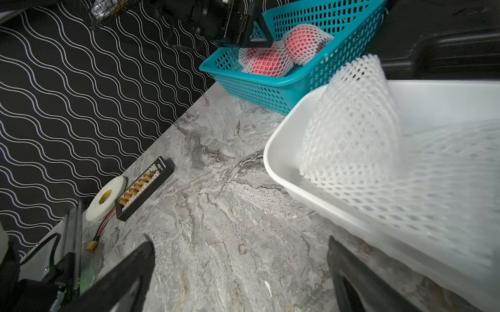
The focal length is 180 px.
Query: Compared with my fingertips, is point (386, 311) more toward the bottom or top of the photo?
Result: Bottom.
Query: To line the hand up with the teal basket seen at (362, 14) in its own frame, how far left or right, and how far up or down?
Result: Right by 16.1 cm; up by 13.9 cm.
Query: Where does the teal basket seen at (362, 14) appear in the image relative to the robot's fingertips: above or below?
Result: Above.
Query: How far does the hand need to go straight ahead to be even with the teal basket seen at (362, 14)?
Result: Approximately 23.1 cm.
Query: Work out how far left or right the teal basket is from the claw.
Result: Right by 16.1 cm.
